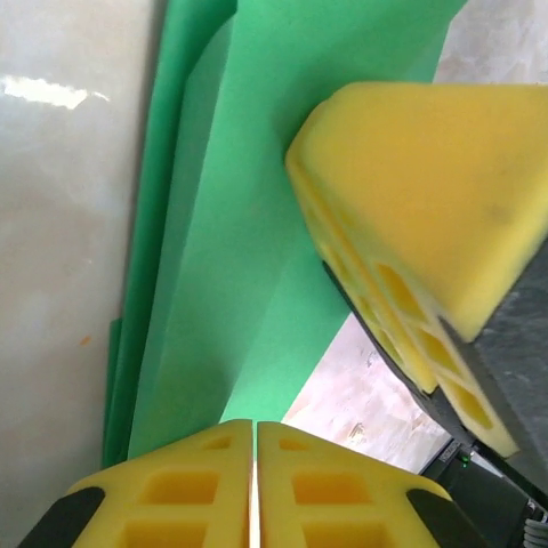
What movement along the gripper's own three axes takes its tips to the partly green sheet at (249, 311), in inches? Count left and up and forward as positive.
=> 0.1, 1.1, 0.3
